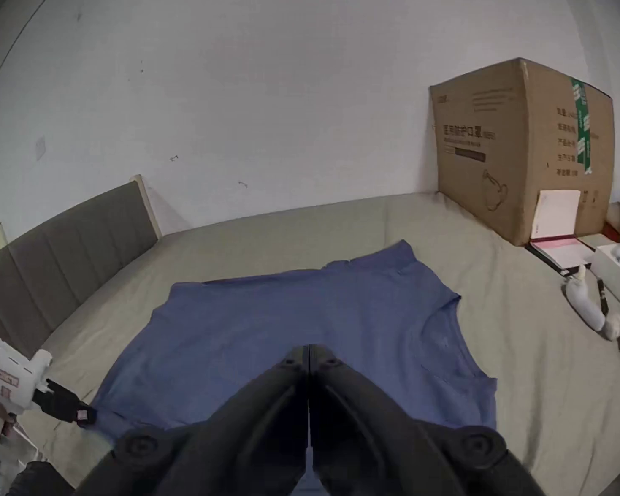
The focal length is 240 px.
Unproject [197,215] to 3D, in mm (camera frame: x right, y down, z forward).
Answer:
(-593, -172, 1167)

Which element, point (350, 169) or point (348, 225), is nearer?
point (348, 225)

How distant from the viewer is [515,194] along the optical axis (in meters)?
0.480

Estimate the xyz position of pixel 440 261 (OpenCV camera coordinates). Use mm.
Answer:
(304, 32, 504)

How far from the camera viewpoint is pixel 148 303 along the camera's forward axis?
22.17 inches

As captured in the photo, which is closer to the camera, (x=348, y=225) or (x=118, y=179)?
(x=348, y=225)

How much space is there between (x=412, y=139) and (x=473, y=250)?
644mm

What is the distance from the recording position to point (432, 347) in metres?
0.312

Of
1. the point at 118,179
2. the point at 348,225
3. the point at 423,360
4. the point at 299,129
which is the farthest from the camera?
the point at 118,179

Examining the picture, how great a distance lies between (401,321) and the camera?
1.229 feet

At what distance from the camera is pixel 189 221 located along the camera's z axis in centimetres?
118.4

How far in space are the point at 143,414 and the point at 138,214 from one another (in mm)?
1099

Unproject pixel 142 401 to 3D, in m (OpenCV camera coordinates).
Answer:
(-0.278, 0.256, 0.280)

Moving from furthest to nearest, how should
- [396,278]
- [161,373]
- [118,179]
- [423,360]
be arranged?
[118,179] > [396,278] > [161,373] > [423,360]

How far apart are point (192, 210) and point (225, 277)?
0.720 meters

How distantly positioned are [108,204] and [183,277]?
642 mm

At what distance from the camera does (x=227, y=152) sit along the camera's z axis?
1.016 metres

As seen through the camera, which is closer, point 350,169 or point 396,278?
point 396,278

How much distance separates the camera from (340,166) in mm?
1018

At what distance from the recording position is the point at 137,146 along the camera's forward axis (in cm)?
100.0

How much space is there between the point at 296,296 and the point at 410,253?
11.65 inches

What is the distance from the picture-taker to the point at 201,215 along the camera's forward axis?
3.829ft

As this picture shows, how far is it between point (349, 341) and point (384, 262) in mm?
248
